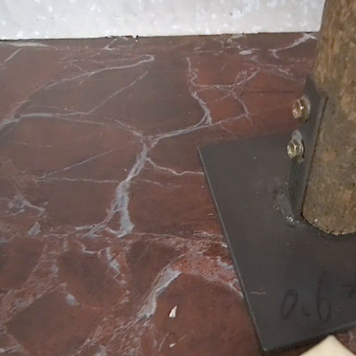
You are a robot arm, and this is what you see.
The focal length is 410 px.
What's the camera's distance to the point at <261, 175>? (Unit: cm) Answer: It's about 25.6 cm away.
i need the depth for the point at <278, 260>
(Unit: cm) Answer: About 20.9 cm from the camera.
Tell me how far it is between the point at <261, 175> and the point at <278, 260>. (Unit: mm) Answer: 63 mm
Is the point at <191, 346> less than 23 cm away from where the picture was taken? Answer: Yes.
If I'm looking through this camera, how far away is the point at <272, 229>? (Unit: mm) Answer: 224 mm.
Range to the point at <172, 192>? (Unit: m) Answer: Approximately 0.258 m.
